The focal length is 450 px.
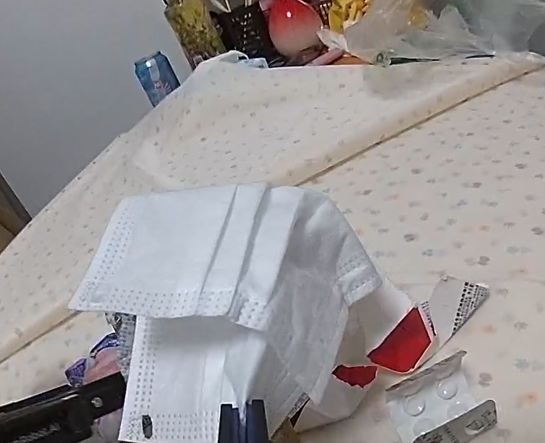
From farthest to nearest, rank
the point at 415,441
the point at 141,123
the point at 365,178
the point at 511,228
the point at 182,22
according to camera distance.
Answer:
1. the point at 182,22
2. the point at 141,123
3. the point at 365,178
4. the point at 511,228
5. the point at 415,441

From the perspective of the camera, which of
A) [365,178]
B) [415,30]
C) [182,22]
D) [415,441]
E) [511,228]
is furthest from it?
[182,22]

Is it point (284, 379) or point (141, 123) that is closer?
point (284, 379)

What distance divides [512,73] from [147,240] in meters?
0.486

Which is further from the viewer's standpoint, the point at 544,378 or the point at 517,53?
the point at 517,53

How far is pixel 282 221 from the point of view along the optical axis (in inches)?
5.80

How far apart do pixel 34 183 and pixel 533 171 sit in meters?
1.825

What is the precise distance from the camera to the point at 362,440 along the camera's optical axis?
0.608ft

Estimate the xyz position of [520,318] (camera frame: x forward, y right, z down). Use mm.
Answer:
(209, 135, 46)

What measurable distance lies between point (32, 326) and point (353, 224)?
280 millimetres

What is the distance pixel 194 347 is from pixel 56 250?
405 millimetres

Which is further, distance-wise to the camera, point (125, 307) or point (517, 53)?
point (517, 53)

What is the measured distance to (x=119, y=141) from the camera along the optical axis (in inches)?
28.56

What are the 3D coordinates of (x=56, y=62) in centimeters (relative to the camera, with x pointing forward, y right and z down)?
(128.3, -68.7, -55.3)

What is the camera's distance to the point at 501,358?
0.639ft

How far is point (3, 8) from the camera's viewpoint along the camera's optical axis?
3.892ft

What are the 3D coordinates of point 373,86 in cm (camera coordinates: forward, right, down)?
(53.9, 12.9, -17.4)

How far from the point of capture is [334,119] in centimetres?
49.5

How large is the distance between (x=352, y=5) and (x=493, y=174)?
22.28 inches

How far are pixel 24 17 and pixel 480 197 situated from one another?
1.469 metres

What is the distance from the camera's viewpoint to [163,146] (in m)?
0.602

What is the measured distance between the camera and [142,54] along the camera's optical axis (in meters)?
1.200

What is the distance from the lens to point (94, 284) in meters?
0.146
